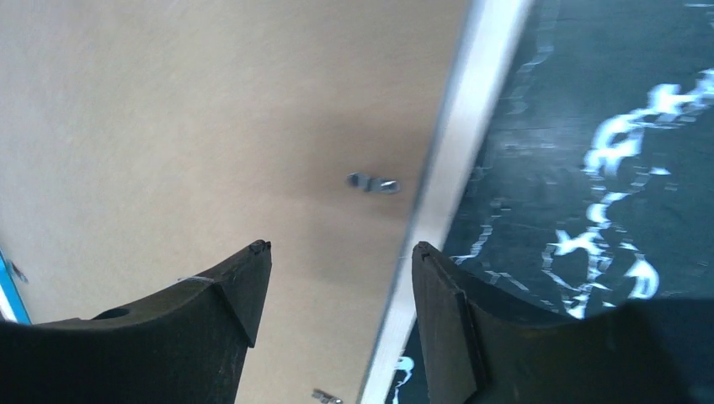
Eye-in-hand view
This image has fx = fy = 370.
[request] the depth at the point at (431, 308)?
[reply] 10.9 centimetres
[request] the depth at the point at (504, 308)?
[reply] 7.6 centimetres
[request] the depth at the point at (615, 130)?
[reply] 14.9 centimetres
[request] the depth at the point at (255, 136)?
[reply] 18.1 centimetres
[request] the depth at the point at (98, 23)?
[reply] 17.5 centimetres
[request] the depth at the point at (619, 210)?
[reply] 16.4 centimetres
